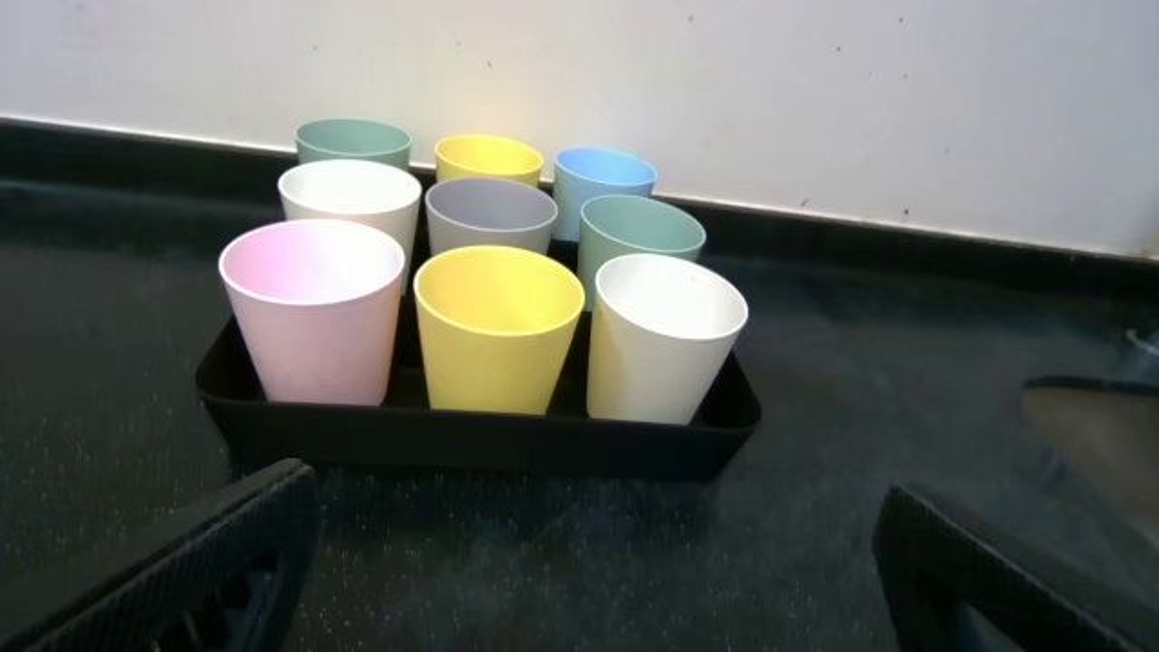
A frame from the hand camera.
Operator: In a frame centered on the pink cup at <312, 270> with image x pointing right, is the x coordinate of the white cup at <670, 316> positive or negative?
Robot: positive
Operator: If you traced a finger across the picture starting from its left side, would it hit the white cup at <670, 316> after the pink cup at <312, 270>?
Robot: yes
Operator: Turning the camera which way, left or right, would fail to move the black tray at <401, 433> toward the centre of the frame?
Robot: right
